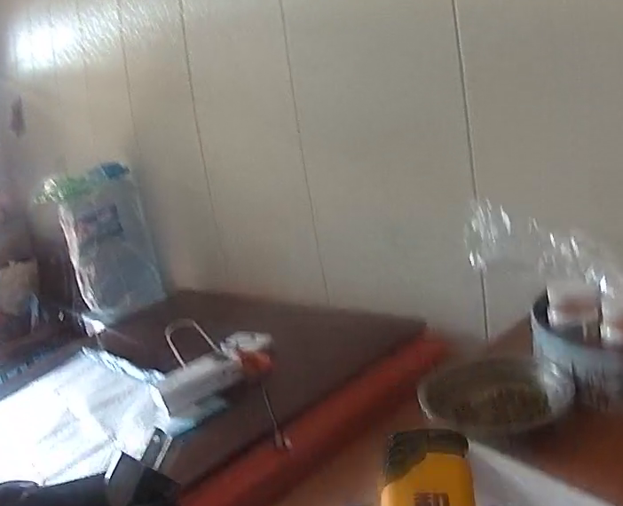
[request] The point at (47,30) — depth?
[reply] 212.2 centimetres
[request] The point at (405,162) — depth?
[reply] 92.3 centimetres
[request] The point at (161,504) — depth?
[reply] 18.4 centimetres
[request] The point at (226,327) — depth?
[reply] 115.3 centimetres
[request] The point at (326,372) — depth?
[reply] 84.6 centimetres
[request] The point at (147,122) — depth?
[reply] 157.3 centimetres
